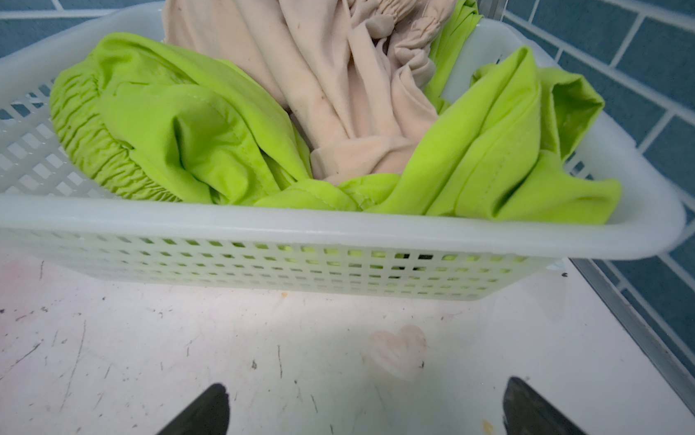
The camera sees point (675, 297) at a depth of 20.7 cm.
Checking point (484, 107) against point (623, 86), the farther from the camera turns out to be point (623, 86).
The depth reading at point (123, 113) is 15.4 cm.
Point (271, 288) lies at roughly 19.9 cm from the camera.
